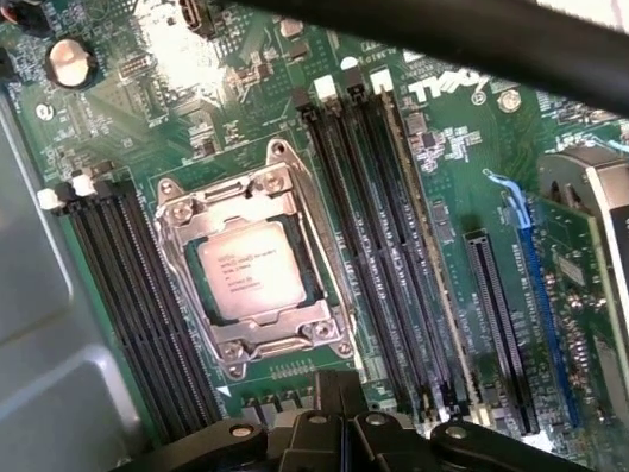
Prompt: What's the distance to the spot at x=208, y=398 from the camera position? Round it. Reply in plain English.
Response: The camera is 0.23 meters from the spot at x=208, y=398.

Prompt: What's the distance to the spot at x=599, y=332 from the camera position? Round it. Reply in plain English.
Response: The camera is 0.14 meters from the spot at x=599, y=332.

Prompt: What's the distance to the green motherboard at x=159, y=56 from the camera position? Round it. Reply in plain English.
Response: The camera is 0.20 meters from the green motherboard at x=159, y=56.

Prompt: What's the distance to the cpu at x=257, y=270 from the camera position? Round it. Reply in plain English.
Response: The camera is 0.21 meters from the cpu at x=257, y=270.

